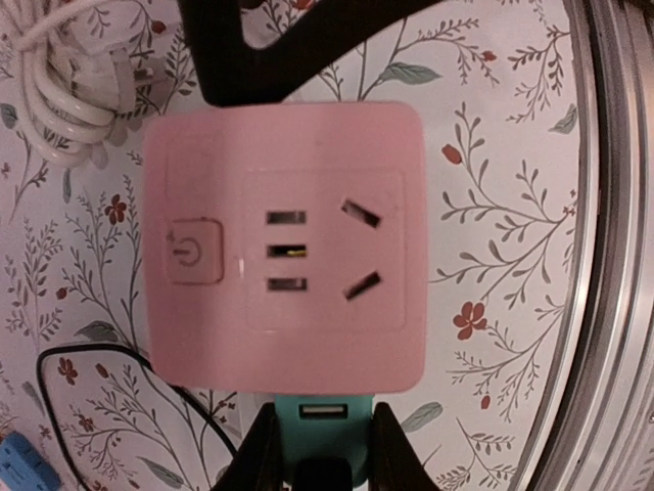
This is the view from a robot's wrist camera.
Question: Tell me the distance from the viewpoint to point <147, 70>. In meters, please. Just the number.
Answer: 0.15

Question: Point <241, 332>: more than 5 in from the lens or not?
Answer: no

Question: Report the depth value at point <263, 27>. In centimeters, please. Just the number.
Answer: 15

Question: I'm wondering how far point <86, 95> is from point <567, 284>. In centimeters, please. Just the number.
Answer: 26

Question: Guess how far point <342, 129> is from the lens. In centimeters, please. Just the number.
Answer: 6

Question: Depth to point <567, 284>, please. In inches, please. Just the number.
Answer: 6

